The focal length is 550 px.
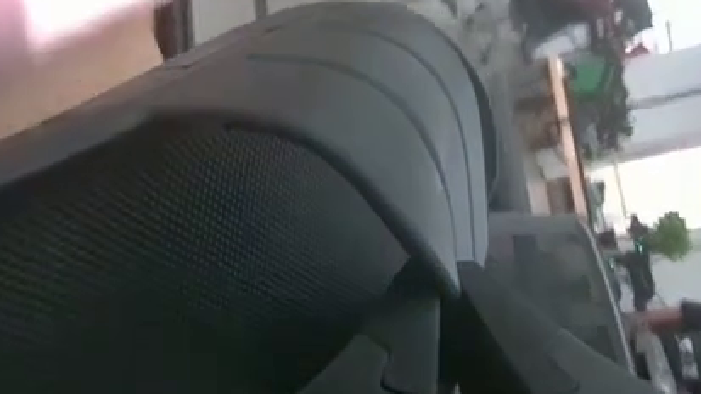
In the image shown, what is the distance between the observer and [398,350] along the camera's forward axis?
0.217ft

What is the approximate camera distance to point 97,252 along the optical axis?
0.083 m

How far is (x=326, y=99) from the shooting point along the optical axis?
3.56 inches

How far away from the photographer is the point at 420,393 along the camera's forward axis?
0.192ft

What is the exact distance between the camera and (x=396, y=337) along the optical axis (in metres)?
0.070

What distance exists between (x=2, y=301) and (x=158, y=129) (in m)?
0.032

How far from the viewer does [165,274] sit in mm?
88

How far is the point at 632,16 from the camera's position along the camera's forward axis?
3677 mm

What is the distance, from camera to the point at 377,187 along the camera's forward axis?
83 millimetres

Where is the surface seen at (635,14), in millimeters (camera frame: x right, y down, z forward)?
(1961, -1254, 3669)

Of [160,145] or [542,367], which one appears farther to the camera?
[160,145]

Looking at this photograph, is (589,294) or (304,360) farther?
(589,294)

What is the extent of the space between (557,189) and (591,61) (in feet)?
2.916

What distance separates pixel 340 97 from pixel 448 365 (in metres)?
0.048

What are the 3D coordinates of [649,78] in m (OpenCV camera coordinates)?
(2.029, -0.801, 3.622)

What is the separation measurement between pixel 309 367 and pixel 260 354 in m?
0.010

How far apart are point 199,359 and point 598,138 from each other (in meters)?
3.789

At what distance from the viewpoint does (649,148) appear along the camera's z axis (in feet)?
11.781

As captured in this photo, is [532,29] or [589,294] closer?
[589,294]

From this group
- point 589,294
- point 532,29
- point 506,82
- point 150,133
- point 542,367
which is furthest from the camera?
point 532,29

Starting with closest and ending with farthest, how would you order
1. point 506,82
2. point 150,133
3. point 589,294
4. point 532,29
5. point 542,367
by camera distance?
point 542,367
point 150,133
point 589,294
point 506,82
point 532,29

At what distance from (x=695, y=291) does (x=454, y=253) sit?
3992mm

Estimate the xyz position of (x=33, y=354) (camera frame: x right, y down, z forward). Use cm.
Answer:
(-4.6, 2.3, 8.1)
